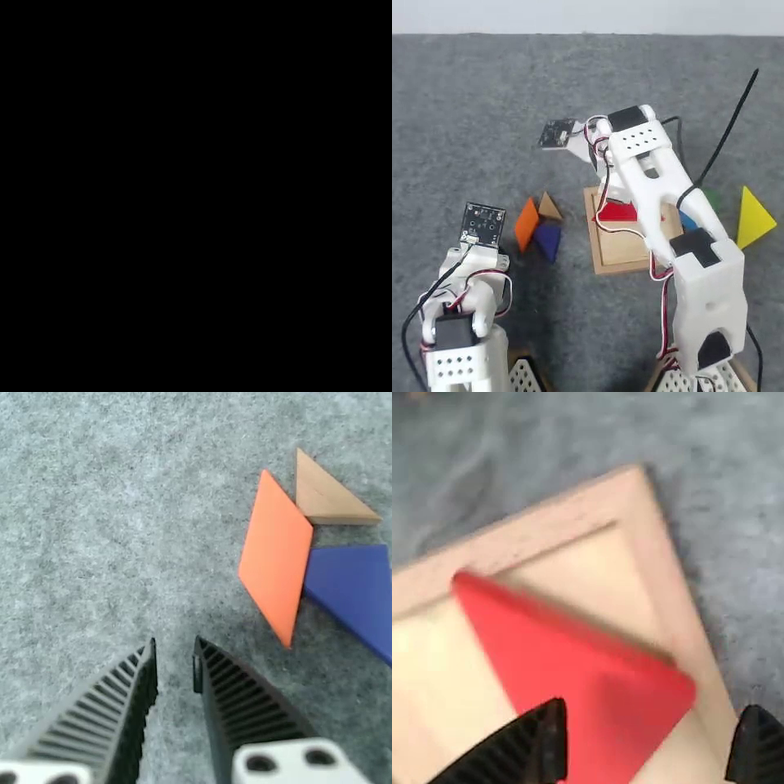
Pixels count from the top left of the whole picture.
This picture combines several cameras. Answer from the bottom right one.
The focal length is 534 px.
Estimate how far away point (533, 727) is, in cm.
11.7
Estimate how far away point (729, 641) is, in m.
0.158
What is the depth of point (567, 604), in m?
0.153
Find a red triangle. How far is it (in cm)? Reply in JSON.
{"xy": [573, 693], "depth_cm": 15.5}
